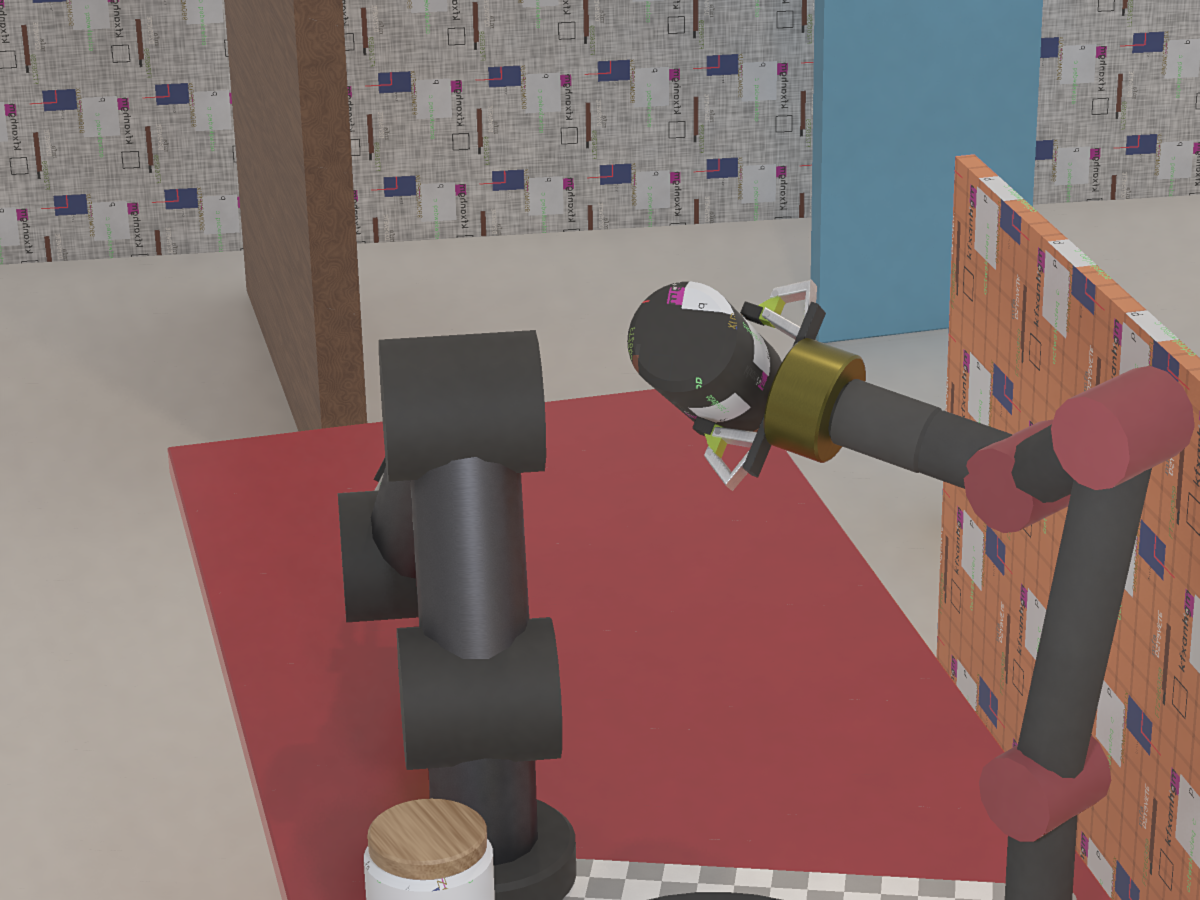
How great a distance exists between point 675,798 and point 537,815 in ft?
0.429

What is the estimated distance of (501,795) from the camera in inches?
77.95

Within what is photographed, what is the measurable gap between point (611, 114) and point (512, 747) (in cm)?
297.9

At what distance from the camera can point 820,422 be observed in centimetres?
190.6

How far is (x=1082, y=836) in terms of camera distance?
2689mm

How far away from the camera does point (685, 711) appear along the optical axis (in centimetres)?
225.6

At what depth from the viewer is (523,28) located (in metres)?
4.748

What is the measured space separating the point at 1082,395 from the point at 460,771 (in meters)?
0.534

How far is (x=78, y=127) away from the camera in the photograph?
473.3 centimetres

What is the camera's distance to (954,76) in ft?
14.161

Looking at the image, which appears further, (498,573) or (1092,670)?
(498,573)

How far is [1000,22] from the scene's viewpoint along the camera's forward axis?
4.298 meters

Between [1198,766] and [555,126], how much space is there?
2619 mm

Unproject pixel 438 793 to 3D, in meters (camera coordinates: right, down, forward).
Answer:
(-0.113, 0.239, 1.992)

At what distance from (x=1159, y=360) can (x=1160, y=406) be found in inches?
27.44

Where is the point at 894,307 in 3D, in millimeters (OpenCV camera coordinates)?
(459, -222, 4456)

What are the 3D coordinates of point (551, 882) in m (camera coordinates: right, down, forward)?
(-0.034, 0.302, 2.000)

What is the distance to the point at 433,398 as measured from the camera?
1909 mm

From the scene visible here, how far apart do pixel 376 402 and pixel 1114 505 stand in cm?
264.5

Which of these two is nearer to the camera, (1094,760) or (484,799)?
(1094,760)
